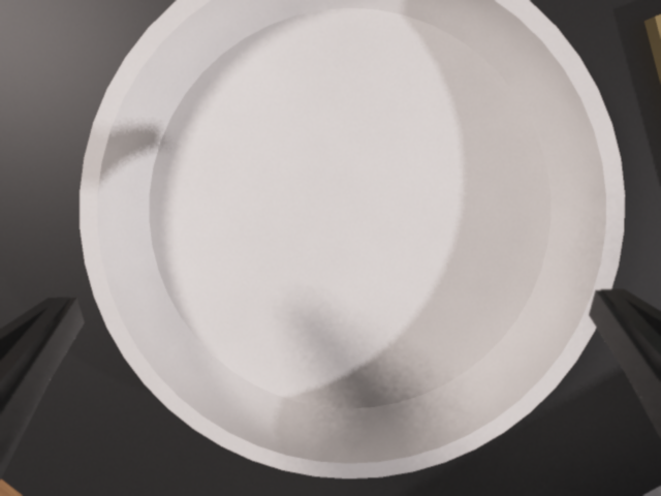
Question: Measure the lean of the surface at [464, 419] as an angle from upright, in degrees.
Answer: Approx. 10°.

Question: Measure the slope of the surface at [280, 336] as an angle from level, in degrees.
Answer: Approx. 0°.

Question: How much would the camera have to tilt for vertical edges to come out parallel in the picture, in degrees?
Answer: Approx. 80°.

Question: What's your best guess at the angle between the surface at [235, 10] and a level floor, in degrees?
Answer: Approx. 68°.

